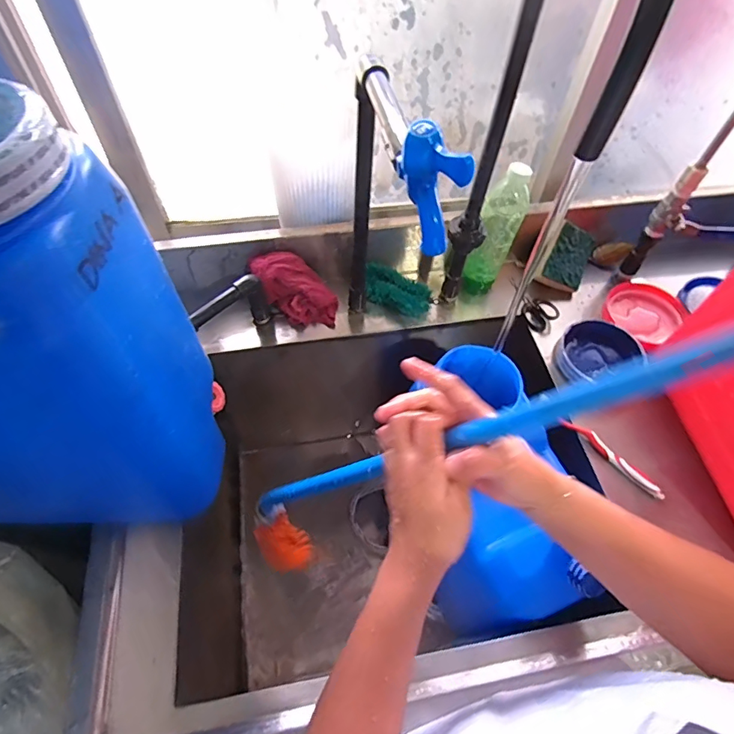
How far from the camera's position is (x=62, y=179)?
25.7 centimetres

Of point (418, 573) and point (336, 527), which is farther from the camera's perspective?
point (336, 527)

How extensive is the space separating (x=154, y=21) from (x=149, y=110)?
0.379 feet

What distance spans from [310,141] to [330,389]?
54.0 centimetres

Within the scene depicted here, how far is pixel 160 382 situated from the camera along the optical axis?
1.250 feet

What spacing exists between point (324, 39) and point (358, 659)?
699 millimetres

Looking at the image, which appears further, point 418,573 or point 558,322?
point 558,322

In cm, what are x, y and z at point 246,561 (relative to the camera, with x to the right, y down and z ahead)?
(-21.9, 35.3, 84.8)

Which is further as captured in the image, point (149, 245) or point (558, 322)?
point (558, 322)

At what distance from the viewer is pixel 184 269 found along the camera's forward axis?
2.284 ft

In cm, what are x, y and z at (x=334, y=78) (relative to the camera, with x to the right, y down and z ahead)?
(-4.5, -40.1, 65.0)

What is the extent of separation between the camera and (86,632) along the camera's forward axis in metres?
0.491

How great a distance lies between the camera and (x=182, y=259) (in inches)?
26.89

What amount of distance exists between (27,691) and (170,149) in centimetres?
73.4

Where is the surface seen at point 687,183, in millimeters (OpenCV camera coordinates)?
(437, -250, 635)

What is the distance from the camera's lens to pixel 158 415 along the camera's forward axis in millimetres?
387

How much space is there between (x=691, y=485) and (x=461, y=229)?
0.441 meters

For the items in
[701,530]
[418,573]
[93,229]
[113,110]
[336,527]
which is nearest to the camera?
[93,229]

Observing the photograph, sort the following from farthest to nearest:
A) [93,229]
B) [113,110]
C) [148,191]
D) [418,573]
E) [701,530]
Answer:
[148,191] > [113,110] > [701,530] > [418,573] > [93,229]

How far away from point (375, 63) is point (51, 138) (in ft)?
0.977

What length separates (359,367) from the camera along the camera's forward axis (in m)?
1.071

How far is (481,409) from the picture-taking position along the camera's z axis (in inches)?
15.54

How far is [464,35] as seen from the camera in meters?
0.628
